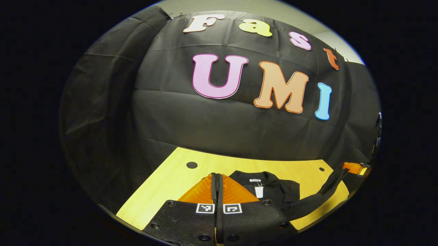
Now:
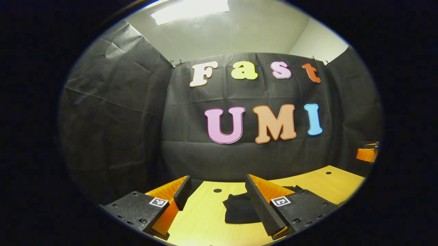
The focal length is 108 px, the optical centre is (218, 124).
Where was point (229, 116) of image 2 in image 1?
[225, 64]
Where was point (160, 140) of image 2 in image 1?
[133, 92]
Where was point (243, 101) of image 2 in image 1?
[248, 53]
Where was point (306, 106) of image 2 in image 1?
[319, 84]
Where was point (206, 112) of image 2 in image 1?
[195, 57]
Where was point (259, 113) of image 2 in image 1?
[266, 70]
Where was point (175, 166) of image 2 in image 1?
[145, 122]
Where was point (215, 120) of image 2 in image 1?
[205, 67]
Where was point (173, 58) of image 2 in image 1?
[174, 11]
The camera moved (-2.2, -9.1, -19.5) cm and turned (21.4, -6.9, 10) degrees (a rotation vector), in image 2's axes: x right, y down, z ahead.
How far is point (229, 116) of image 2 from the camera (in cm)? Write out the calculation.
Same point in image 1: (225, 64)
Lens distortion: too large to triangulate
Depth ≈ 78.7 cm
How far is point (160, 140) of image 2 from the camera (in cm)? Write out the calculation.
Same point in image 1: (133, 92)
Lens distortion: too large to triangulate
Depth ≈ 84.8 cm
